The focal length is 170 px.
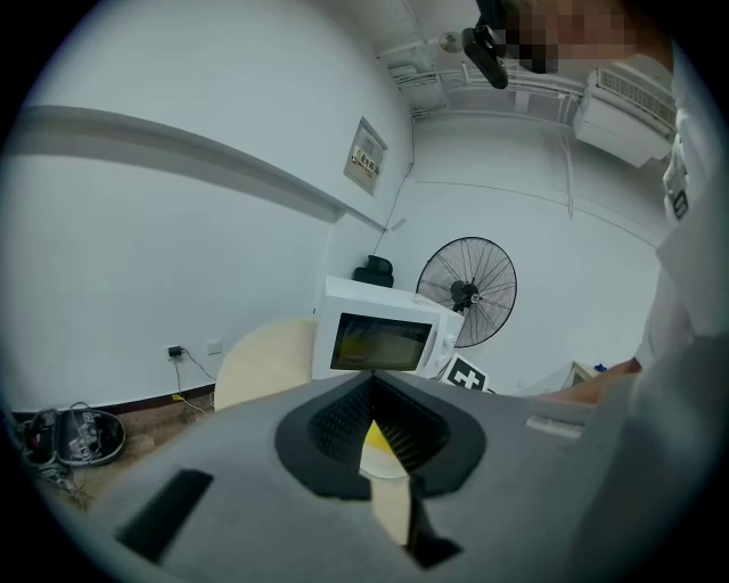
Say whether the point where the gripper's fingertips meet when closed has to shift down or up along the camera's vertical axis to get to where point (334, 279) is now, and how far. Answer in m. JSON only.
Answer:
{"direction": "up", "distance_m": 0.090}

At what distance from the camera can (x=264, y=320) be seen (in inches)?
43.86

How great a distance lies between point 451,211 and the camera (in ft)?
5.06

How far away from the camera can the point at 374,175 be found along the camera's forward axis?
4.644 ft

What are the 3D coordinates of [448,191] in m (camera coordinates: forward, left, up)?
(1.546, -0.820, 1.010)

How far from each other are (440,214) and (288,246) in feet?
4.76

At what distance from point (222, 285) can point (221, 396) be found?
0.79m

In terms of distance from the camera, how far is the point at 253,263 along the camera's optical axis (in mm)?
946

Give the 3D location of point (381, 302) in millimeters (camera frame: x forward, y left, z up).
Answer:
(432, -31, -33)

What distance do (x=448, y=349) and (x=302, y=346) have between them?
1.658 ft

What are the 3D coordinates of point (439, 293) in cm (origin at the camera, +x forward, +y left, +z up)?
(116.4, -49.7, -2.7)

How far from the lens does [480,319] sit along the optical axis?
109.3 centimetres

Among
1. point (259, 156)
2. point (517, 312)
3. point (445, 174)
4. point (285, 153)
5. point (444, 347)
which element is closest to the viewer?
point (444, 347)

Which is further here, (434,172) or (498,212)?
(434,172)

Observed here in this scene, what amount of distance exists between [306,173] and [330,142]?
30.9cm

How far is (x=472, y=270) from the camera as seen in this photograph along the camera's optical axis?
1.08 meters

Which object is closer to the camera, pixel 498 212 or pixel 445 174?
pixel 498 212

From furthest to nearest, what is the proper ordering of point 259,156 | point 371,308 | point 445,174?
point 445,174 → point 259,156 → point 371,308

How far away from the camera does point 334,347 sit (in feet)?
1.38

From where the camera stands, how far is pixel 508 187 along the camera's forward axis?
1.24 meters

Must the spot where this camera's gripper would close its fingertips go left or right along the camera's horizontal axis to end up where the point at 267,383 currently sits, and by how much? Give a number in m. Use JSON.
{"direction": "left", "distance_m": 0.267}

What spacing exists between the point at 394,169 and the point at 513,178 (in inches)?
47.66

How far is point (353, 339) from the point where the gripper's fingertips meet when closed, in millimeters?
332

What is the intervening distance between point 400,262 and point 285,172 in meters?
1.35

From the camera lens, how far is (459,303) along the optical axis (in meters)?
1.14

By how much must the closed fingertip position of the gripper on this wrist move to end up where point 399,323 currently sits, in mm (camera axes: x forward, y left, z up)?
(339, -74, -39)
